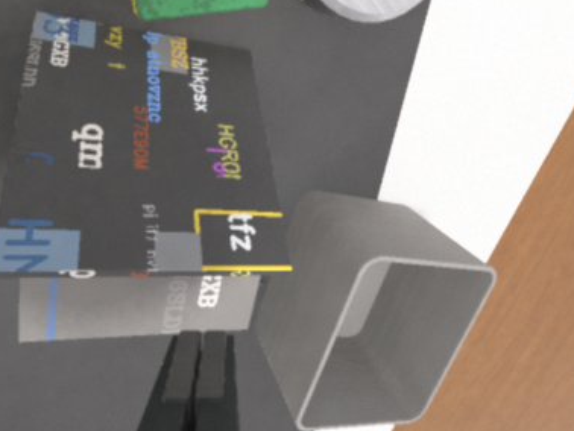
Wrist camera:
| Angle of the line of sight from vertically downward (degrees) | 36 deg |
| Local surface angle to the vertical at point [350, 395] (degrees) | 0 deg |
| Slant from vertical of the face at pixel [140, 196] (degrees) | 35 deg |
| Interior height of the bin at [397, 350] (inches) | 3.0 inches |
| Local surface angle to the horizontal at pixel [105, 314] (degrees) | 0 deg |
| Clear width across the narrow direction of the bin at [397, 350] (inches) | 3.5 inches |
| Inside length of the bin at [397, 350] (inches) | 4.5 inches |
